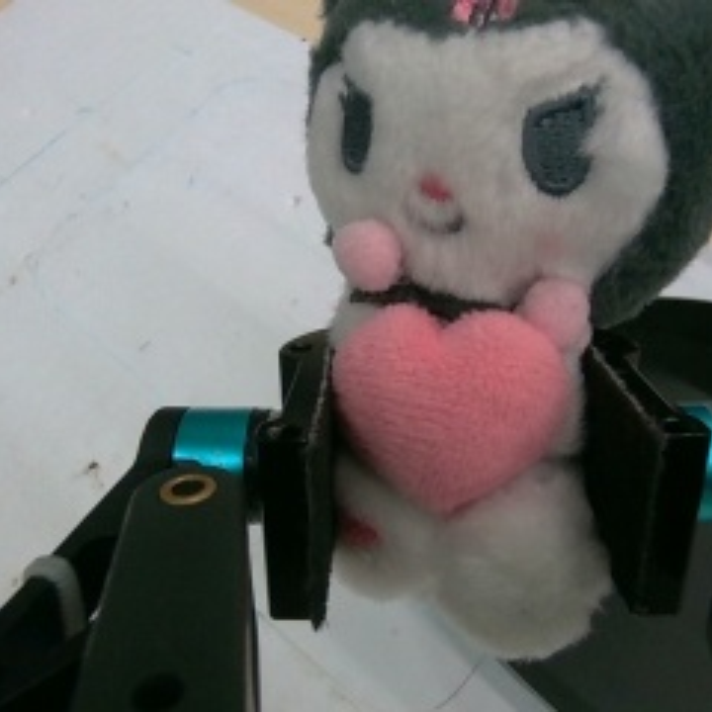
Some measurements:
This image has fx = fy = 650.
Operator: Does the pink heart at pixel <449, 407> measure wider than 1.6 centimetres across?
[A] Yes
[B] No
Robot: A
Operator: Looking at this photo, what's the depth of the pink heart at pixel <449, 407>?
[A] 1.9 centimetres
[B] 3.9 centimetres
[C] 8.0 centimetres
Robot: C
